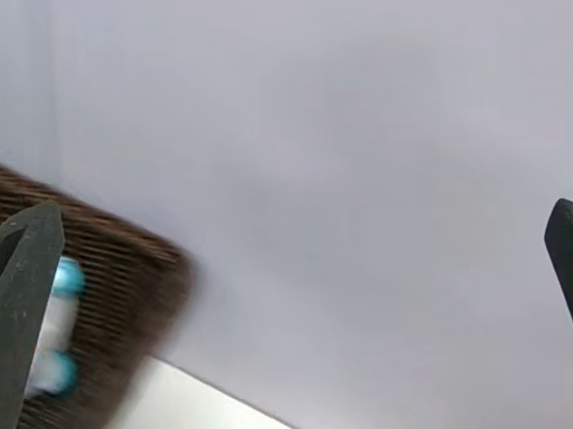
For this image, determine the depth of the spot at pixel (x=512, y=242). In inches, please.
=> about 11.4 in
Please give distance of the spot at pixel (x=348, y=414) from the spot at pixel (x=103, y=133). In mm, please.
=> about 217 mm
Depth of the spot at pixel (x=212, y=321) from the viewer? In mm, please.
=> about 400 mm
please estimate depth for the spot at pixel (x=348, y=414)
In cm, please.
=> about 39.1 cm
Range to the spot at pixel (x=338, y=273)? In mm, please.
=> about 338 mm
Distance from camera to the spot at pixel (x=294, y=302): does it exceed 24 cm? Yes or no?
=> yes
